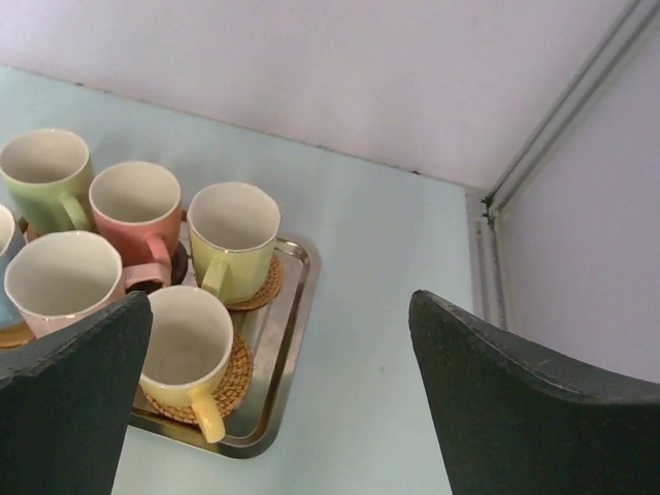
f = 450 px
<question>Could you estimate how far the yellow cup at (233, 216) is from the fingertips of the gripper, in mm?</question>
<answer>283 millimetres</answer>
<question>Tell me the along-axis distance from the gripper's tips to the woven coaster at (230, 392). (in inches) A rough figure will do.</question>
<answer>3 inches</answer>
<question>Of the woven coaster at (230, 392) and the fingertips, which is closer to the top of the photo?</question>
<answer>the fingertips</answer>
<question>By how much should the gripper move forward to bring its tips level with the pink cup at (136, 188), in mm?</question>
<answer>239 millimetres</answer>
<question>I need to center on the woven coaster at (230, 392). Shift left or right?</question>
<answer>left</answer>
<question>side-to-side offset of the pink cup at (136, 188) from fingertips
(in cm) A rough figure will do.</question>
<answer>left 14 centimetres</answer>
